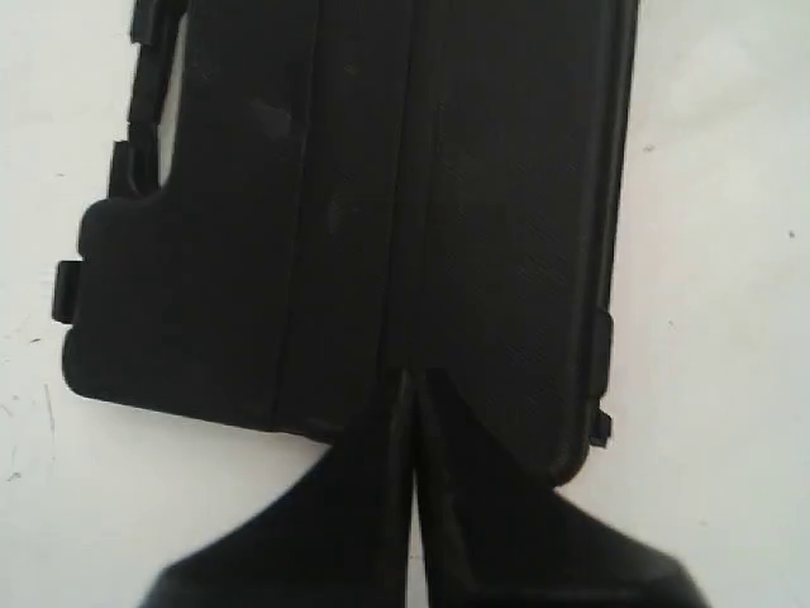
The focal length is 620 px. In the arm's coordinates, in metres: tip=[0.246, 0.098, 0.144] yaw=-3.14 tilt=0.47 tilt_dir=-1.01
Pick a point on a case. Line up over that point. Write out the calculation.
Case: pixel (381, 190)
Spot straight below the gripper: (479, 385)
Offset right in the picture ≈ -0.039 m
Offset up in the picture ≈ 0.071 m
Picture right, in the arm's axes = (cos(yaw), sin(yaw)) = (cos(-3.14), sin(-3.14)) = (-1.000, -0.002)
Picture up, in the arm's axes = (-sin(yaw), cos(yaw)) = (0.002, -1.000)
Move = offset right × picture right + offset up × picture up = -0.039 × (-1.000, -0.002) + 0.071 × (0.002, -1.000) = (0.039, -0.071) m
New position = tip + move = (0.246, 0.098) + (0.039, -0.071) = (0.285, 0.027) m
Distance to move = √(0.039² + (-0.071)²) = 0.081 m
Lined up to begin with (within 0.02 m)? 0.081 ≥ 0.02, so no
